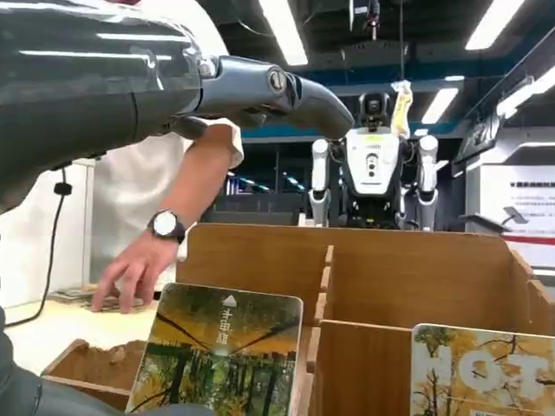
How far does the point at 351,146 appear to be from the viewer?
2.078 m

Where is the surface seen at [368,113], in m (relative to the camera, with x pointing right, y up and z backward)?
(0.508, 0.533, -2.179)

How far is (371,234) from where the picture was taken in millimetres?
223

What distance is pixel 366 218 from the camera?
84.55 inches

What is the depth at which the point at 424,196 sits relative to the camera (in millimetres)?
2046

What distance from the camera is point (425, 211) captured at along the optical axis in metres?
2.043

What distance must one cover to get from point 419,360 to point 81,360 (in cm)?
13.5

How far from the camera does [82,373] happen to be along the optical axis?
0.514 feet

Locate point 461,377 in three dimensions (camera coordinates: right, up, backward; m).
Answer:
(0.050, -0.046, -0.106)

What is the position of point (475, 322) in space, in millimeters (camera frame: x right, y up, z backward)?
(106, -62, -210)

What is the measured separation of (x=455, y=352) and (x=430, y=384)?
1.2 centimetres

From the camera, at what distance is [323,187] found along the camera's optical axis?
6.828 ft

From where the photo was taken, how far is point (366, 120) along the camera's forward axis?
2.175 metres

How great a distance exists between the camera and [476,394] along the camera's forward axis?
105 millimetres
